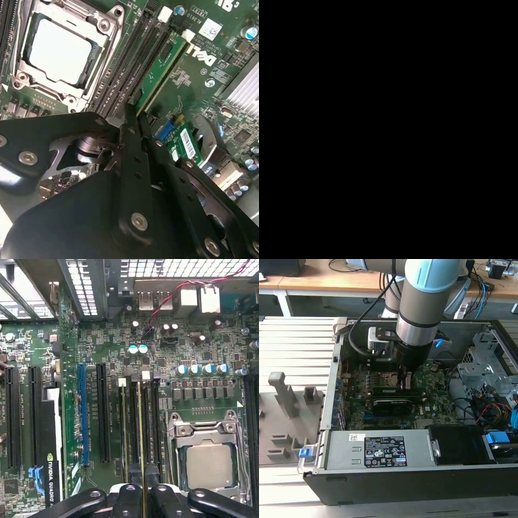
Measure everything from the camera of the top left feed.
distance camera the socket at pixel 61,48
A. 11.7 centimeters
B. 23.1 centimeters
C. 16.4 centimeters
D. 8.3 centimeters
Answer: C
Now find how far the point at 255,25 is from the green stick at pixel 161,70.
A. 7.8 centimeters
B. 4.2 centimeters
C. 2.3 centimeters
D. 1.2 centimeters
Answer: A
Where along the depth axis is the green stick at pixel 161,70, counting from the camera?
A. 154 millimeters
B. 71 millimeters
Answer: A
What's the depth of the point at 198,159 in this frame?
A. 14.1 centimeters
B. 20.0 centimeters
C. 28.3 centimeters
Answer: A
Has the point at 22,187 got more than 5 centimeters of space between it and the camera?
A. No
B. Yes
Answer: B
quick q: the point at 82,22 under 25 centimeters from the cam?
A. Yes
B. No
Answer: A
